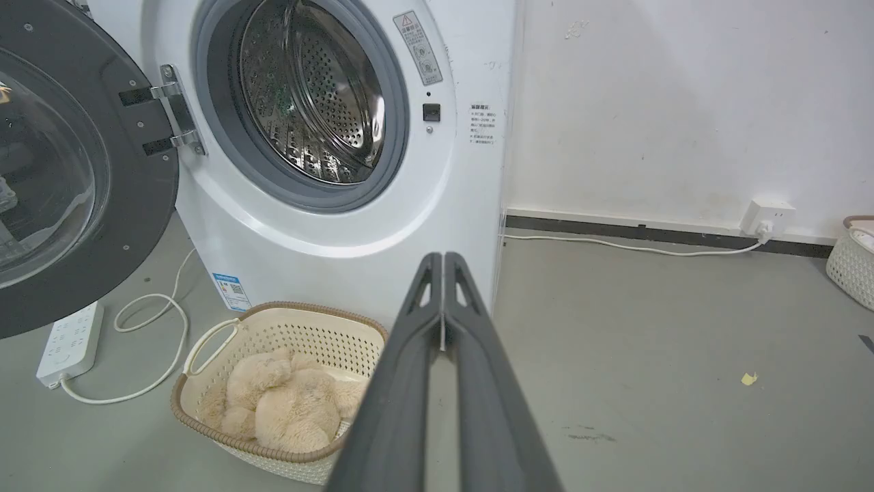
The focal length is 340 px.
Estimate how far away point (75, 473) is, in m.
0.52
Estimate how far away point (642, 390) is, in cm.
62.0
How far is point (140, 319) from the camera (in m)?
0.83
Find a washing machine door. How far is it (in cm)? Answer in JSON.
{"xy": [62, 177], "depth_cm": 42.8}
